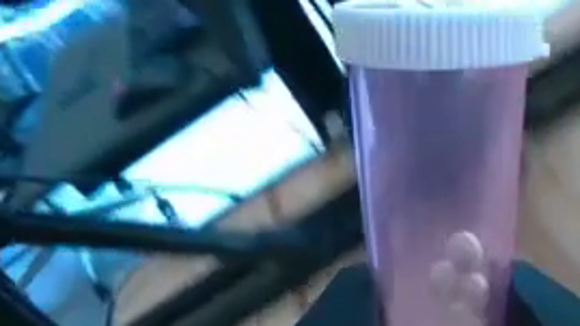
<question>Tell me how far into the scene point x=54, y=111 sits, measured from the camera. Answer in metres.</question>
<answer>1.105 m.</answer>
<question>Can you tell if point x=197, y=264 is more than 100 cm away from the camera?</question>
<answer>No.</answer>
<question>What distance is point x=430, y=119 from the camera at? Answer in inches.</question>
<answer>3.2 in.</answer>
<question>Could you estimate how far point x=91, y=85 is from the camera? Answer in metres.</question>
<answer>1.104 m.</answer>
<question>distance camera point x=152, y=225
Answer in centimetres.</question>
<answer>55.0 cm.</answer>
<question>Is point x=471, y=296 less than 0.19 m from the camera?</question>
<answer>Yes.</answer>
